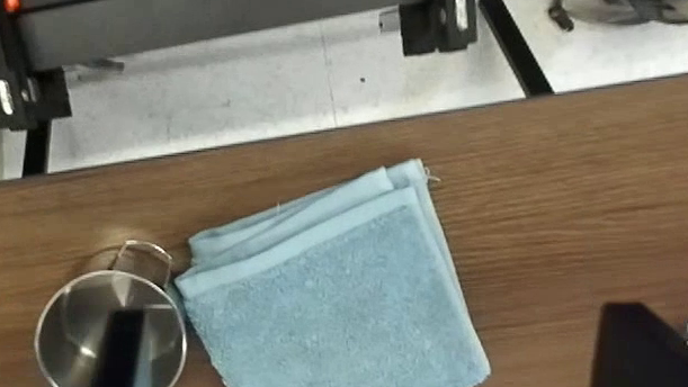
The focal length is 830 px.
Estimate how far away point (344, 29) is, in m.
1.279
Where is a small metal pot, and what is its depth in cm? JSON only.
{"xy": [74, 325], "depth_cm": 59.1}
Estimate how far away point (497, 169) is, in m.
0.559
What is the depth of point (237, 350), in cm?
58.2
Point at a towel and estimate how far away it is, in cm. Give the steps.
Position in the image: (340, 322)
Edge pixels: (209, 356), (455, 269)
Size in pixels = √((455 − 209)² + (356 − 269)²) = 261 px
Real size ≈ 18.0 cm
Distance from the camera = focal length × real size / size in pixels = 830 × 18.0 / 261 = 57.2 cm
